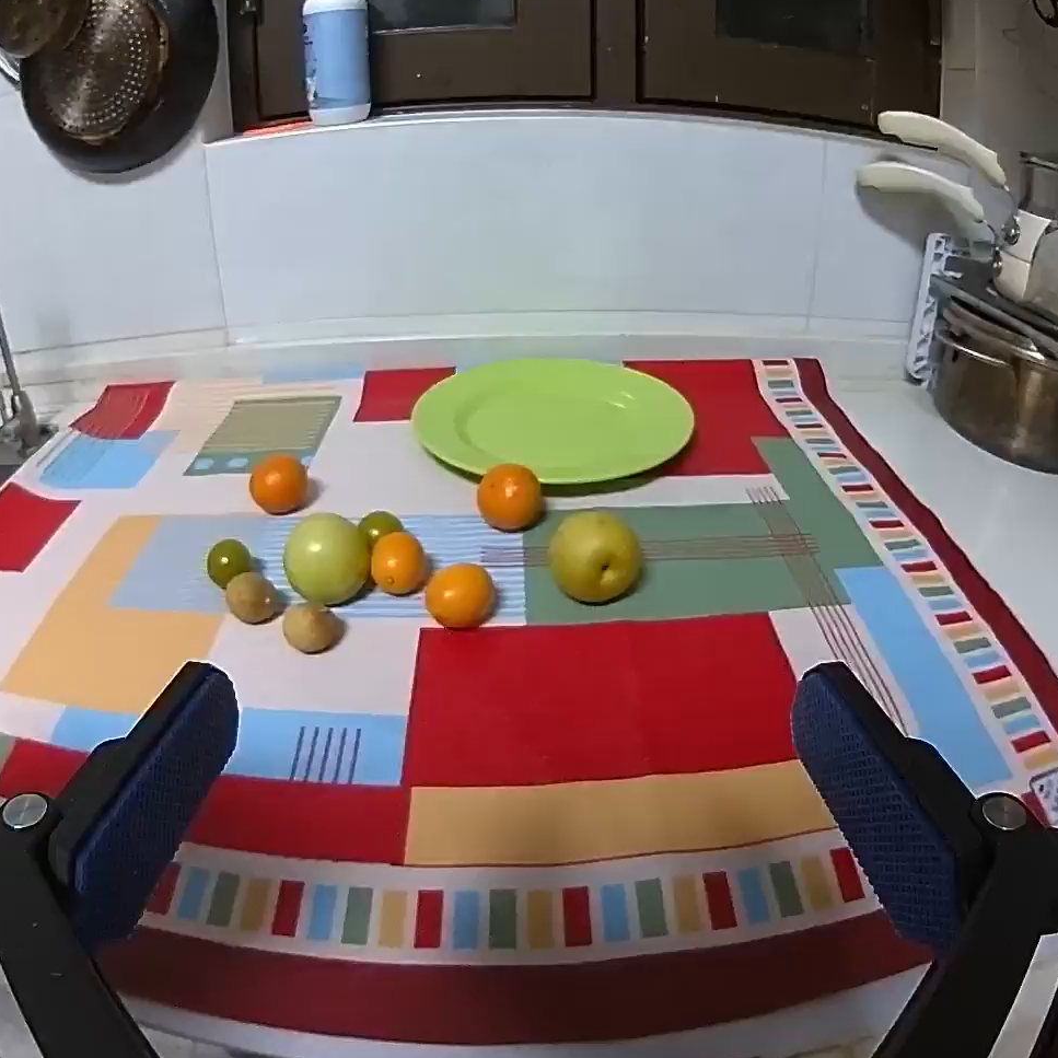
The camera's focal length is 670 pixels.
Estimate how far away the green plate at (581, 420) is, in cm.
51.7
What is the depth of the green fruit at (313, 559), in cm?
36.3
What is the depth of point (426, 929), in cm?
19.8
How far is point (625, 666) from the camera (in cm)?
31.6
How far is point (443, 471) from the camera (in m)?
0.485
